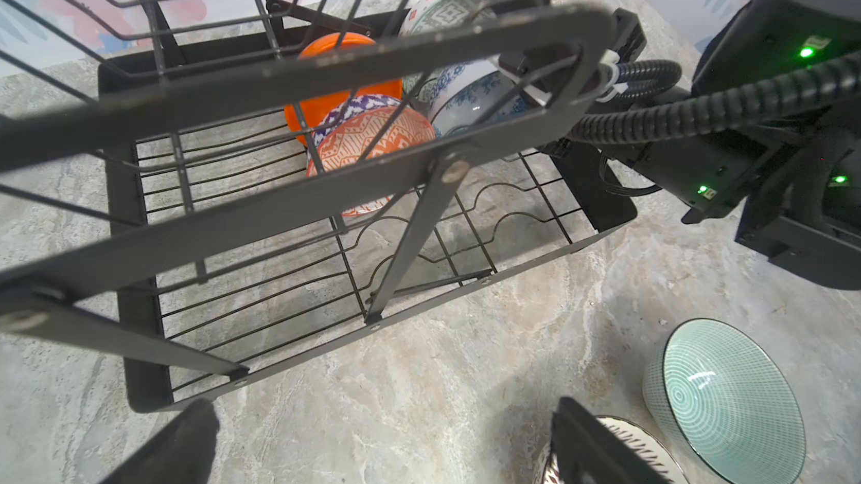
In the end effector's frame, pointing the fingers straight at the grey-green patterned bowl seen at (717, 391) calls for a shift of 30.0cm to the right and 18.0cm down.
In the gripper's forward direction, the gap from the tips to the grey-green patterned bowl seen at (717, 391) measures 14.5cm.
